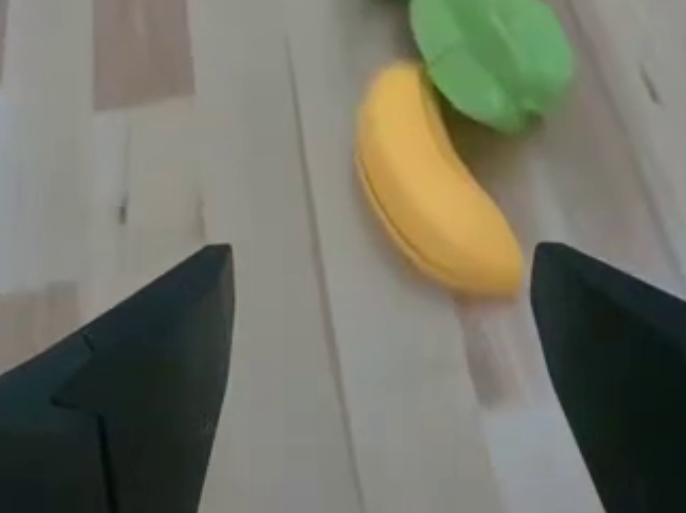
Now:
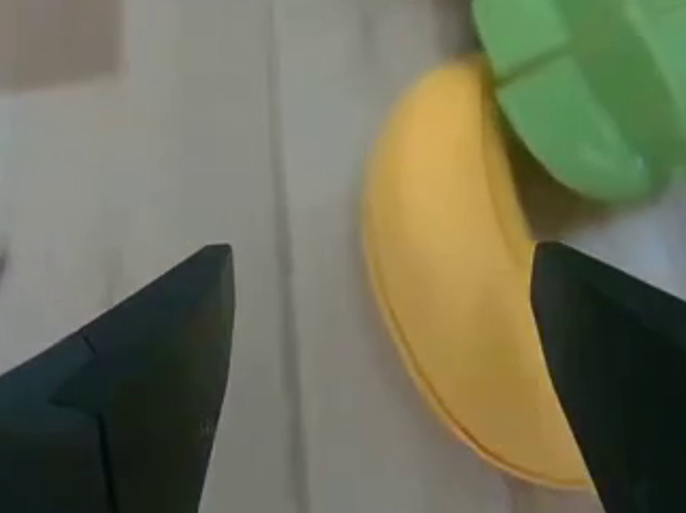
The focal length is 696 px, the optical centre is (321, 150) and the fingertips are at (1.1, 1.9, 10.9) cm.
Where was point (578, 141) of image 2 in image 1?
[476, 89]
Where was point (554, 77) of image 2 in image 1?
[457, 58]
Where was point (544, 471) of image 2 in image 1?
[477, 276]
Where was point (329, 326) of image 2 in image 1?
[340, 232]
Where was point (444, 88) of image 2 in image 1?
[397, 78]
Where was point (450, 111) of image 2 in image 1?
[402, 89]
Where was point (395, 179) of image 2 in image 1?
[373, 130]
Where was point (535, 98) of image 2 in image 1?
[448, 69]
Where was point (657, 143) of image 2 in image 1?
[514, 87]
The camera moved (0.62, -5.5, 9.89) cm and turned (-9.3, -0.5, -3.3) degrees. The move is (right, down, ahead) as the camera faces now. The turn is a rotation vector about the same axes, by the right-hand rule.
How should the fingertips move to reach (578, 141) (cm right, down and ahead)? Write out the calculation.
Same point in image 1: (476, 89)
Lens distortion: small
With the camera's turn undone = (476, 89) rotated by (9.3, 0.5, 3.3) degrees = (493, -18)
Disparity in y = -18 - 141 = -159 px
Pixels from centre = -18 - 150 = -168 px
Depth = (focal length * move down - pixels from centre * move ahead) / disparity = (696 * (-5.5) - (-168) * 9.89) / (-159) = (-3828 - (-1661.52)) / (-159) = -2166.48 / (-159) = 13.6 cm
Right of the camera = (x - centre x) * depth / focal length = (578 - 321) * 13.6 / 696 = 5.0 cm
Down from the camera = (y - centre y) * depth / focal length = (141 - 150) * 13.6 / 696 = -0.2 cm
From the fingertips = (right, down, depth) - fingertips = (5.0, -0.2, 13.6) - (1.1, 1.9, 10.9) = (3.9, -2.1, 2.7) cm
If I closed now, would that point be between the fingertips? no
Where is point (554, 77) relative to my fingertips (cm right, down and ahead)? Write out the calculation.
Same point in image 1: (457, 58)
Lens distortion: small
With the camera's turn undone = (457, 58) rotated by (9.3, 0.5, 3.3) degrees = (477, -52)
Disparity in y = -52 - 77 = -129 px
Pixels from centre = -52 - 150 = -202 px
Depth = (focal length * move down - pixels from centre * move ahead) / disparity = (696 * (-5.5) - (-202) * 9.89) / (-129) = (-3828 - (-1997.78)) / (-129) = -1830.22 / (-129) = 14.2 cm
Right of the camera = (x - centre x) * depth / focal length = (554 - 321) * 14.2 / 696 = 4.8 cm
Down from the camera = (y - centre y) * depth / focal length = (77 - 150) * 14.2 / 696 = -1.5 cm
From the fingertips = (right, down, depth) - fingertips = (4.8, -1.5, 14.2) - (1.1, 1.9, 10.9) = (3.7, -3.4, 3.3) cm
If I closed now, would that point be between the fingertips? no
